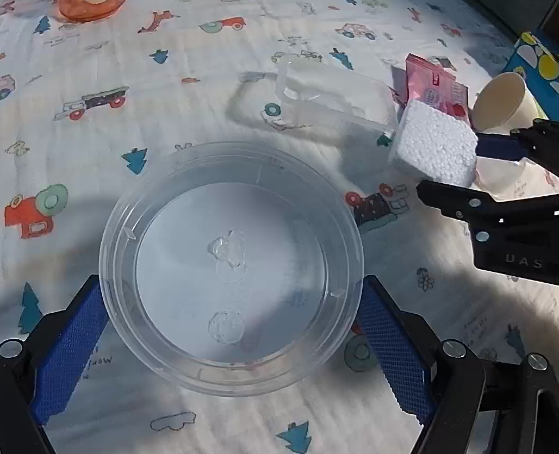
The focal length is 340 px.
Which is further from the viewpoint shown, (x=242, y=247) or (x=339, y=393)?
(x=339, y=393)

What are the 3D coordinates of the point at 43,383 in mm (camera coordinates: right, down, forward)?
(-54, 40, 59)

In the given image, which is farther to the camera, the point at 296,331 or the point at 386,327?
the point at 296,331

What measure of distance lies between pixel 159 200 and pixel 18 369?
0.278 ft

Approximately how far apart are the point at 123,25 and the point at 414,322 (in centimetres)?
31.9

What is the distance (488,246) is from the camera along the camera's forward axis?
0.471 feet

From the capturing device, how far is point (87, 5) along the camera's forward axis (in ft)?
0.730

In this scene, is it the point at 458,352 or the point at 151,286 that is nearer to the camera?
the point at 458,352

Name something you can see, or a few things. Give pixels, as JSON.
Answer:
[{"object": "clear round lid", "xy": [231, 266]}]

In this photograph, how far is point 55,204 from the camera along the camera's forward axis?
0.532 ft

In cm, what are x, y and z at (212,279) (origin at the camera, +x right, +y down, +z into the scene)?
(-2.5, 2.0, 12.3)

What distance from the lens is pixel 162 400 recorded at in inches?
5.35

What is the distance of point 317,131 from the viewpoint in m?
0.233

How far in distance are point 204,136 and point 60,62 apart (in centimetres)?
15.0

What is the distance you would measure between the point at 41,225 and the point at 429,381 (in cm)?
19.3

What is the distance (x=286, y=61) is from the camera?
0.264 meters

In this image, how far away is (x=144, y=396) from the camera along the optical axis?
134 mm

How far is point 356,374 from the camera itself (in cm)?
16.3
